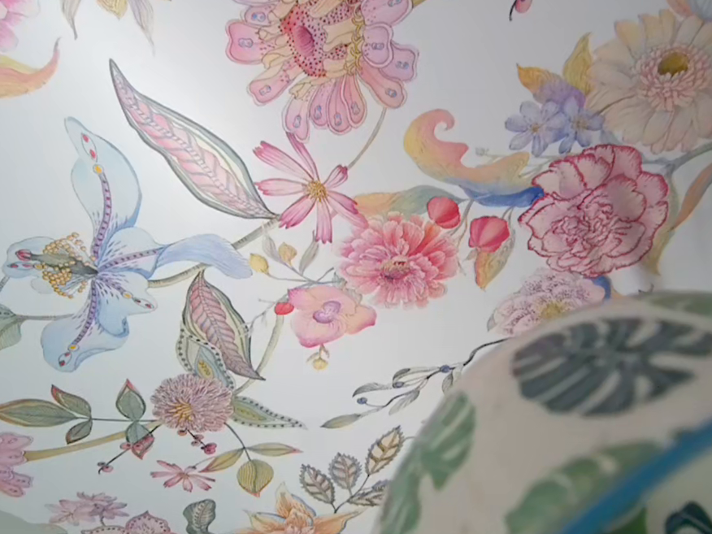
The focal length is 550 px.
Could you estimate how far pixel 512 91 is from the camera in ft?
1.408

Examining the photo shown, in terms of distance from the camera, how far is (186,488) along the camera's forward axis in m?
0.716

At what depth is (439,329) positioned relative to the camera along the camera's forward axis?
590 mm

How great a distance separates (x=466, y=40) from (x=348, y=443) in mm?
480

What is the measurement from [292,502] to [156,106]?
0.560m

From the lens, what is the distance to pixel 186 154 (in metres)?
0.429

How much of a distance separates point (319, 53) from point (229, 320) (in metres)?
0.266

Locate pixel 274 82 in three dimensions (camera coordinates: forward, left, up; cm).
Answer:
(40.2, 6.0, 12.7)

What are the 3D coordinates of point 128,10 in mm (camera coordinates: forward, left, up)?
(360, 150, 158)

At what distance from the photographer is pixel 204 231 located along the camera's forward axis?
1.561ft

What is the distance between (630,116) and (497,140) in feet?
0.367

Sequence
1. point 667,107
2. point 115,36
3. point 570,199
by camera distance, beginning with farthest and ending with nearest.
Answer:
1. point 570,199
2. point 667,107
3. point 115,36

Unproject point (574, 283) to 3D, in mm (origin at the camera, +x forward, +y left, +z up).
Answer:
(567, -227, -15)

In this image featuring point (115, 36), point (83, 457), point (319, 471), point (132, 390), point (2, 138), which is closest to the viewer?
point (115, 36)

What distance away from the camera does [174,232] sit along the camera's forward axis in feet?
1.554

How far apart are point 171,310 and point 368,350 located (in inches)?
8.18

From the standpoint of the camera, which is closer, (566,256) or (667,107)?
(667,107)

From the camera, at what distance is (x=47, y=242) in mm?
463

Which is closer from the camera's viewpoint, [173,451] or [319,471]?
[173,451]

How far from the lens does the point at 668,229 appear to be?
20.86 inches

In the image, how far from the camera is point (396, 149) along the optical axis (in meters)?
0.449

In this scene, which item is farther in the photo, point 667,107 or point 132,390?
point 132,390

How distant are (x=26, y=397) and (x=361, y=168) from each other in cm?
42.3
